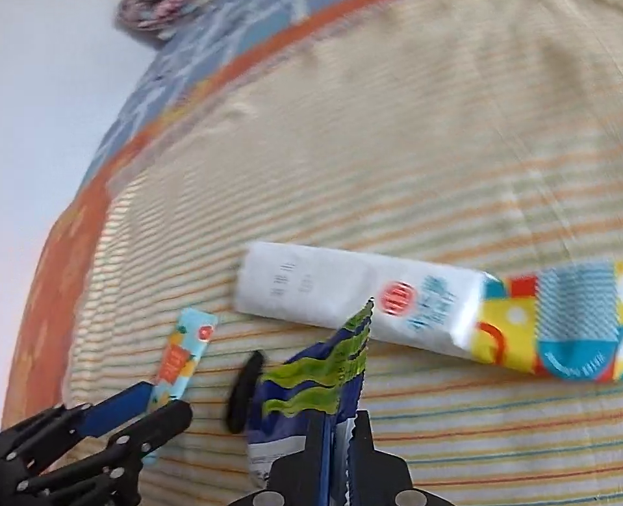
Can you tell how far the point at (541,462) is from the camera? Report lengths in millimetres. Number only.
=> 104
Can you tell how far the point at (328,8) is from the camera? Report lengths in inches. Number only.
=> 16.2
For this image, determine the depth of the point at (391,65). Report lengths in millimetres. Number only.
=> 252
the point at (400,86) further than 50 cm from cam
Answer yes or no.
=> no
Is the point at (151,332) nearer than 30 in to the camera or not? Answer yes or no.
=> yes
